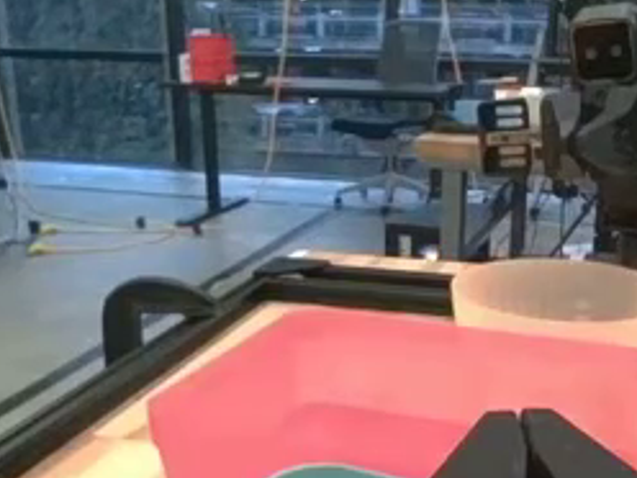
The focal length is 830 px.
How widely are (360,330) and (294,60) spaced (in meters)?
4.593

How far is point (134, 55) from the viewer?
533.4cm

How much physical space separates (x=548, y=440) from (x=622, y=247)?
66.6 cm

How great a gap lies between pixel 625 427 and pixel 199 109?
4.742 metres

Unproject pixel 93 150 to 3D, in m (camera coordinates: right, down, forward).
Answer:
(-1.378, -0.544, 5.577)

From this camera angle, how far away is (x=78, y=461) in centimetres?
53.0

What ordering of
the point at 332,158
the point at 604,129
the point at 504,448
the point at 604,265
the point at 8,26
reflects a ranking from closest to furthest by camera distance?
the point at 504,448 → the point at 604,129 → the point at 604,265 → the point at 332,158 → the point at 8,26

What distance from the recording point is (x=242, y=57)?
5.122 metres

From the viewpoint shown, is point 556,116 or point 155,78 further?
point 155,78

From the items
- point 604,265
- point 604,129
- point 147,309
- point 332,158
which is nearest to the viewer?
point 604,129

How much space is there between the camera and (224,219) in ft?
16.289

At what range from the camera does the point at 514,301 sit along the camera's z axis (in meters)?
0.686

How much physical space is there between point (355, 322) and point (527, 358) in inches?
4.82

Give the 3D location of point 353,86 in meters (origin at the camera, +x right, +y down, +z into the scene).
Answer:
(0.205, -0.816, 4.580)

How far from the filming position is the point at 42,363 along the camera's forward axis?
2.928 meters

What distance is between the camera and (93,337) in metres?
3.167

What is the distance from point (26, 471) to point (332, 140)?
14.834 feet

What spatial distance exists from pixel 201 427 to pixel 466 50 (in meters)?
4.453

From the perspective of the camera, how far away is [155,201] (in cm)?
524.1

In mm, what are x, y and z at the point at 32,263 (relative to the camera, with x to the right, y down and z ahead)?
(-1324, 125, 4180)

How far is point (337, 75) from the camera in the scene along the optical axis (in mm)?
4957

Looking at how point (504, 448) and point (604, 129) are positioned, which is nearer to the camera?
point (504, 448)

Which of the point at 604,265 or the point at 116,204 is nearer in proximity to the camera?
the point at 604,265
